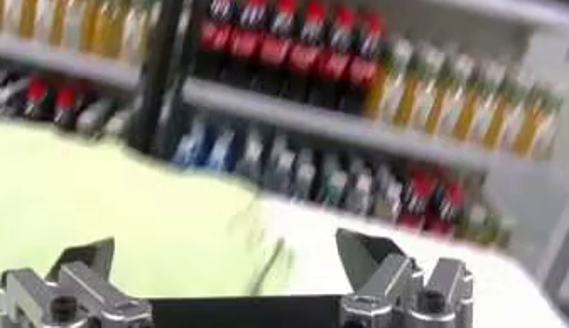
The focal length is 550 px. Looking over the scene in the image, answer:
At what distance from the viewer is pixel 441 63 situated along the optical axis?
1.21m

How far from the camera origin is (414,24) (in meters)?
1.34

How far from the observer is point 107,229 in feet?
1.10

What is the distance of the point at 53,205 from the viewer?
34.2 centimetres

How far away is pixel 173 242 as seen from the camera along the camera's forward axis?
0.34m

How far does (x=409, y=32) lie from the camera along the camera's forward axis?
4.407ft

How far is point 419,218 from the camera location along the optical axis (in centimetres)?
122.3

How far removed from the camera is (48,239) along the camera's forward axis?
0.32 m

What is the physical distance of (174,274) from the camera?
315 mm

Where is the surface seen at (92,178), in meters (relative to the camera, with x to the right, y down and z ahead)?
(-0.134, 0.010, 0.374)
